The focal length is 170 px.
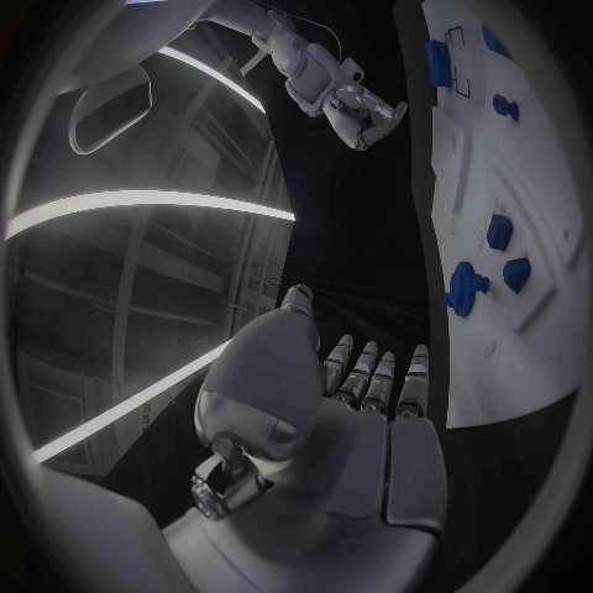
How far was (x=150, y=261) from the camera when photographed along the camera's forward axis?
1480mm
